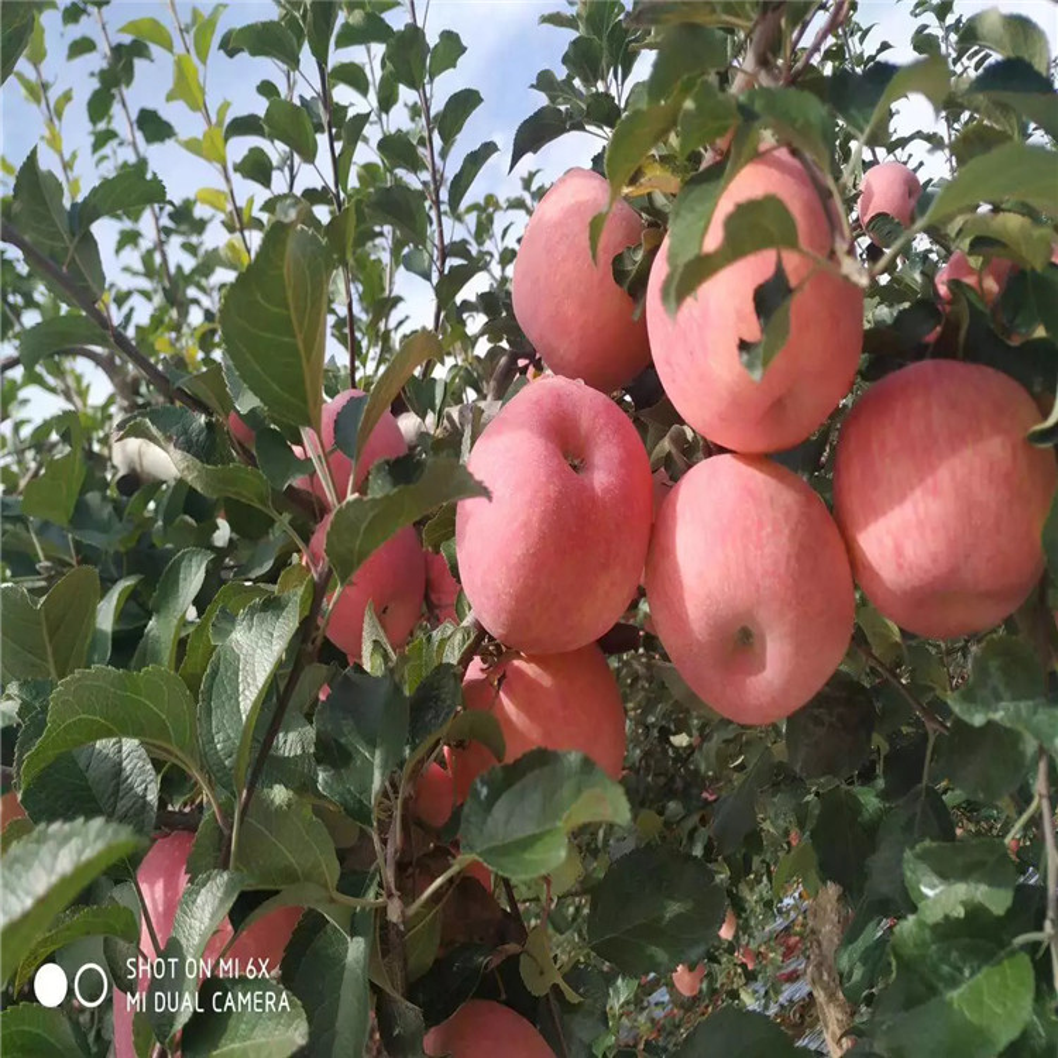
Q1. Work out how far the ripe red apple at column 734, row 320 is from the camera's viewpoint.
A1. approx. 434 mm

Q2. I need to know if the point at column 800, row 344 is closer than 300 mm to the camera. Yes or no?
A2. no

Q3. Measure the green leaf at column 281, row 323 to the ripe red apple at column 734, row 320, straight line.
A3. approx. 131 mm

